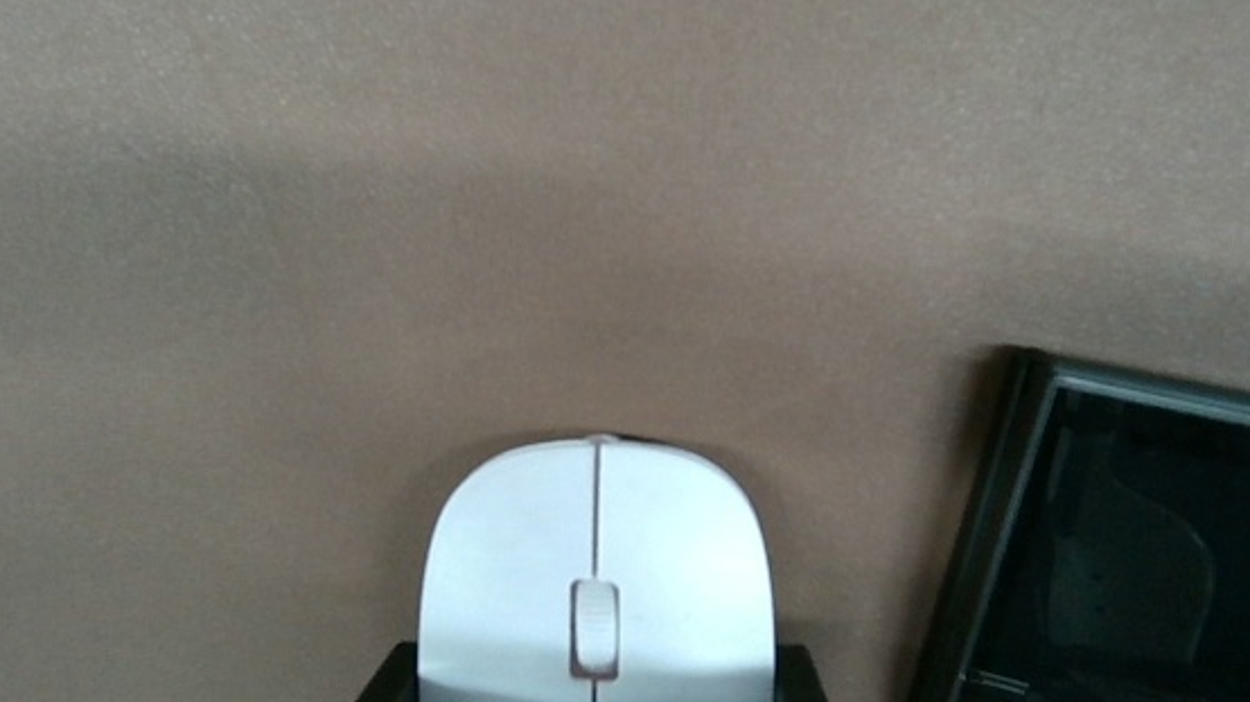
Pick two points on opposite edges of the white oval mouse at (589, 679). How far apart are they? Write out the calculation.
True size ~ 5.7 cm
Edges: (420, 679), (772, 679)
Size in the image = 772 - 420 = 352 px
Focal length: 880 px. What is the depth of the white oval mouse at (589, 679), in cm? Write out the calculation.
Distance from the camera = focal length * true size / size in the image = 880 * 5.7 / 352 = 14.2 cm
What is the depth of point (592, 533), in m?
0.139
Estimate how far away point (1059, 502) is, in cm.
13.6
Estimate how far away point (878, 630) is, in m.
0.153
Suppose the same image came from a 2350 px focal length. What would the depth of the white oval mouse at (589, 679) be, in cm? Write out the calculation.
Distance from the camera = focal length * true size / size in the image = 2350 * 5.7 / 352 = 38.1 cm
